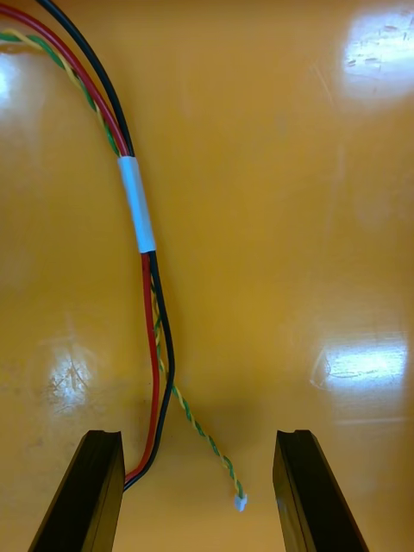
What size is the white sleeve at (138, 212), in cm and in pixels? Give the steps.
Physical size ~ 2.5 cm
Edges: (126, 156), (148, 252)
Size in pixels = sqrt((148 - 126)**2 + (252 - 156)**2) = 98 px
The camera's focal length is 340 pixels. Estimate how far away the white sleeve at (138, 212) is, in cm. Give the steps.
Distance from the camera = focal length * physical size / size in pixels = 340 * 2.5 / 98 = 8.7 cm
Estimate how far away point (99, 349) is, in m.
0.106
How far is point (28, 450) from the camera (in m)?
0.121
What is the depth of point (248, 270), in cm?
9.8
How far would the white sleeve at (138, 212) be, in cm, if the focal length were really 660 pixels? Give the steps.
Distance from the camera = focal length * physical size / size in pixels = 660 * 2.5 / 98 = 16.8 cm
